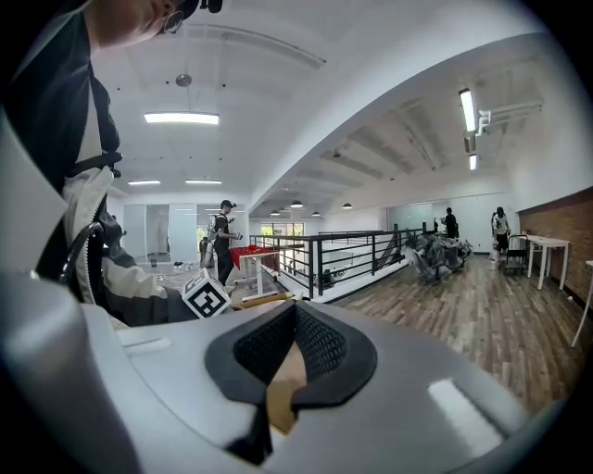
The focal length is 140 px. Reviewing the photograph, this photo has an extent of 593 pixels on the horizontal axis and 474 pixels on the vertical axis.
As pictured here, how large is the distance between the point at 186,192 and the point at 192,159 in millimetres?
1426

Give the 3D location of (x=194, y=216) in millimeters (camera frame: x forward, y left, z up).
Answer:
(4774, 4046, 591)

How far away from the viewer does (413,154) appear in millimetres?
3381

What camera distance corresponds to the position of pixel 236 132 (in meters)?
3.01

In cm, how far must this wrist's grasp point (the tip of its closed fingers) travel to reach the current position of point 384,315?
197.3

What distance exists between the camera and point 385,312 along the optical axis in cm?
146.6

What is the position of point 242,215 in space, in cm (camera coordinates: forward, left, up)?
(556.0, 226.0, 66.2)

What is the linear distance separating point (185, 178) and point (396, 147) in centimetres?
752.0

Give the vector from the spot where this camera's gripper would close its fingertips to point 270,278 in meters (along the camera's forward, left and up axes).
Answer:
(3.013, 0.612, -1.042)

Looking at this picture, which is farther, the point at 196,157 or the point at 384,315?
the point at 196,157

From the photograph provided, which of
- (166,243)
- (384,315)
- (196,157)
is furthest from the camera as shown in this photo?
(166,243)

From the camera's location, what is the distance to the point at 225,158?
4203mm

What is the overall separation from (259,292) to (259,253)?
0.64m

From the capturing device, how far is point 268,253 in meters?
2.11

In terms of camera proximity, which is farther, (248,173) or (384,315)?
(248,173)

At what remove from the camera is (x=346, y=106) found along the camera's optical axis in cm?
109.1

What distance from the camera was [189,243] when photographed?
15.438 ft

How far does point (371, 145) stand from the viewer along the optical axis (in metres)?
3.33

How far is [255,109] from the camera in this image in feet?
7.61

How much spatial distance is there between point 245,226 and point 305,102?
15.955 feet

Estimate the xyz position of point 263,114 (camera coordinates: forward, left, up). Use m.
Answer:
(2.486, 0.724, 2.558)

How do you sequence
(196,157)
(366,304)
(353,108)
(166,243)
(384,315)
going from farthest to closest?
(166,243) > (196,157) > (366,304) > (384,315) > (353,108)

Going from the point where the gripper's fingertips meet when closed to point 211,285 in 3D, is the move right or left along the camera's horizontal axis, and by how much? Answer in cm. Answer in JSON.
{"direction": "left", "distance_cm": 14.8}

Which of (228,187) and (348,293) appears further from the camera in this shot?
(228,187)

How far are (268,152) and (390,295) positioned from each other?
4123 mm

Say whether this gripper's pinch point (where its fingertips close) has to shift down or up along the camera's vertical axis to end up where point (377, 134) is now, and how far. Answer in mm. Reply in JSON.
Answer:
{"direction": "up", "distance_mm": 2546}

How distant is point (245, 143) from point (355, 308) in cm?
465.7
